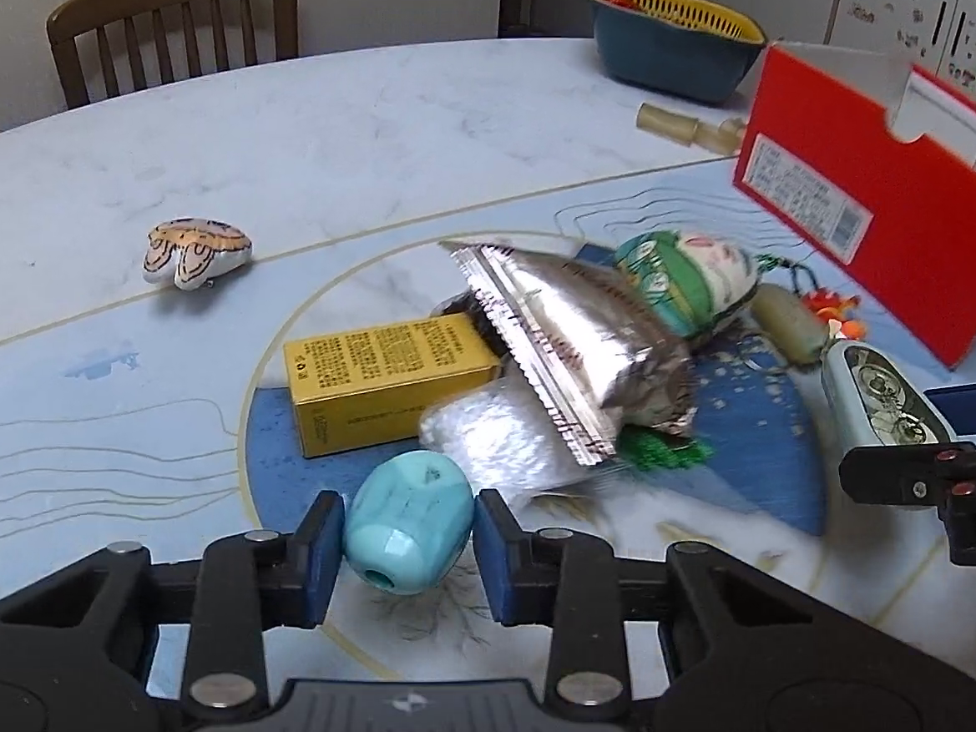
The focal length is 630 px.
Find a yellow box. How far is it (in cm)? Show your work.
Position in the image: (385, 381)
Edges: (291, 401), (499, 360)
Apparent size = sqrt((499 - 291)^2 + (401 - 360)^2) = 212 px
Actual size ≈ 7.3 cm
Distance = focal length * actual size / apparent size = 630 * 7.3 / 212 = 21.7 cm
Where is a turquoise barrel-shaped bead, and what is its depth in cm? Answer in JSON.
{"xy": [410, 531], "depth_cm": 13.6}
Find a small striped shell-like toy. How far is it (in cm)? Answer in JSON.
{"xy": [197, 251], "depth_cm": 26.9}
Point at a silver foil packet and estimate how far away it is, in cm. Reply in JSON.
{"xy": [568, 347], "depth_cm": 20.0}
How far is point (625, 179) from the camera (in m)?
0.379
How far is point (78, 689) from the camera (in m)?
0.055
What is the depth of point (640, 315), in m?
0.209
